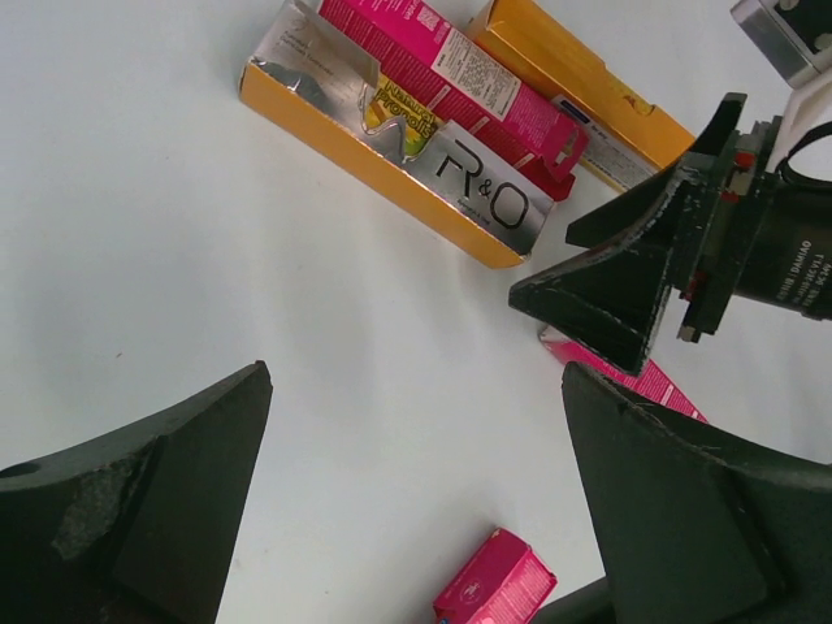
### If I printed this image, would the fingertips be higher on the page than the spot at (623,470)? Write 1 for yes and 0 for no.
1

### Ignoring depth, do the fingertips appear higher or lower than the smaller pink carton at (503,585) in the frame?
higher

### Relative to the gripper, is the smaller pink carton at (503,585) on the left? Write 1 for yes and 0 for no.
0

